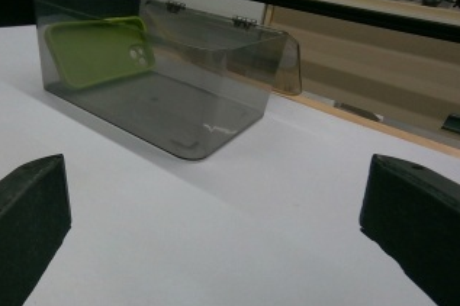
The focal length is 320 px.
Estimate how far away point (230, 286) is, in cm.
17.6
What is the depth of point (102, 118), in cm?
32.1
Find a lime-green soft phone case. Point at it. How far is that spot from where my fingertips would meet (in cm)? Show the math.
Where the fingertips would meet: pixel (211, 170), depth ≈ 11.2 cm
Lime-green soft phone case: pixel (100, 48), depth ≈ 28.6 cm
Forward = object depth − fingertip depth = 28.6 − 11.2 = 17.4 cm
Right of the fingertips ≈ -8.6 cm
Down from the fingertips ≈ -9.8 cm
Total distance = √(forward² + right² + down²) = √(17.4² + (-8.6)² + (-9.8)²) = 21.7 cm
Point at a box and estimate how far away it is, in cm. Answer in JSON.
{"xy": [169, 68], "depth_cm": 24.9}
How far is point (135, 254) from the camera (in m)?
0.186
